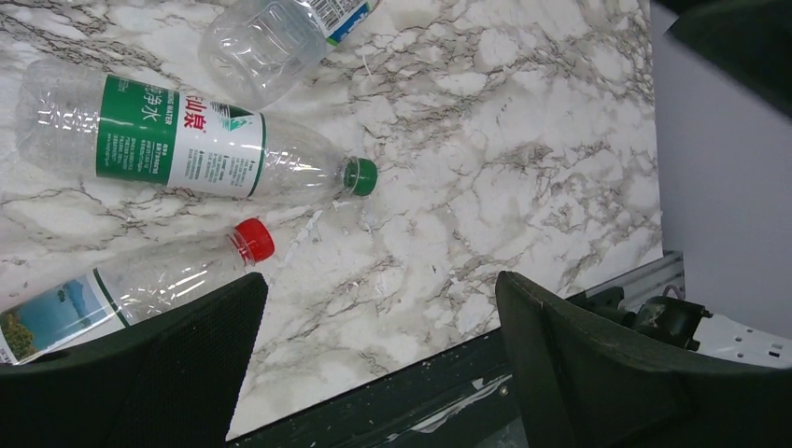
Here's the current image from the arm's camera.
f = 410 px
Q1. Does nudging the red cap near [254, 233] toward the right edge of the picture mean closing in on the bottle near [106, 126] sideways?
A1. no

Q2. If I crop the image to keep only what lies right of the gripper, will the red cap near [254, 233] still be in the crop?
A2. no

